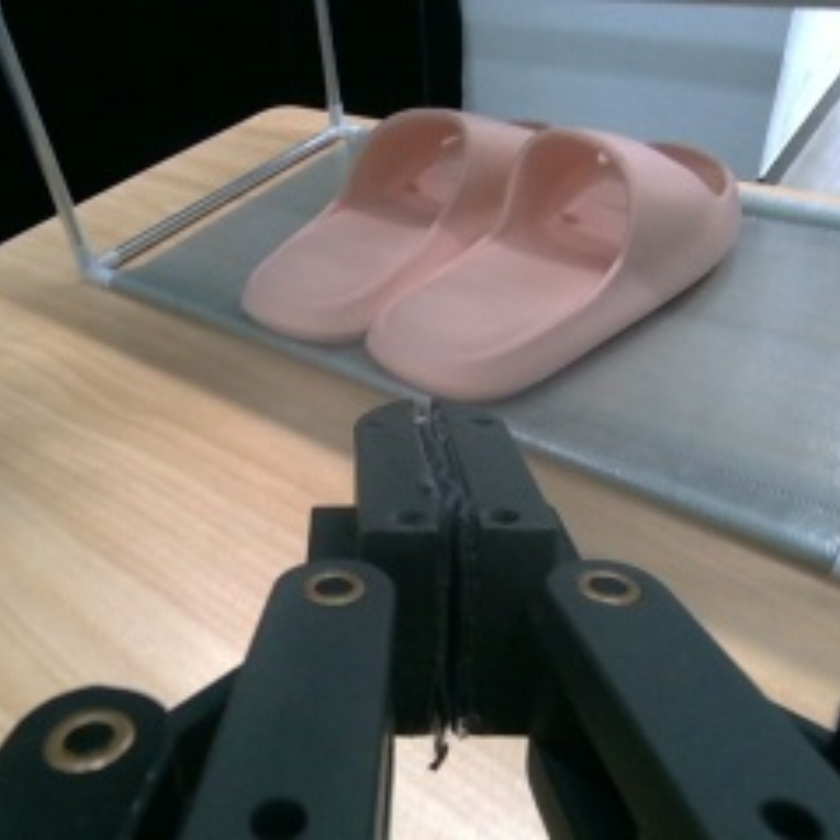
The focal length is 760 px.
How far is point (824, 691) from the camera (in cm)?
23.9
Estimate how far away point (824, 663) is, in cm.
24.7
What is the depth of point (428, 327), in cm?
35.8
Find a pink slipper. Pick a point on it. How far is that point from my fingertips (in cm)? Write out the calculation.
Where the fingertips would meet: pixel (419, 463), depth ≈ 11.2 cm
Pink slipper: pixel (414, 208), depth ≈ 45.8 cm
Forward = object depth - fingertip depth = 45.8 - 11.2 = 34.6 cm
Right of the fingertips ≈ 2.5 cm
Down from the fingertips ≈ -13.3 cm
Distance = sqrt(forward^2 + right^2 + down^2) = sqrt(34.6^2 + 2.5^2 + (-13.3)^2) = 37.2 cm
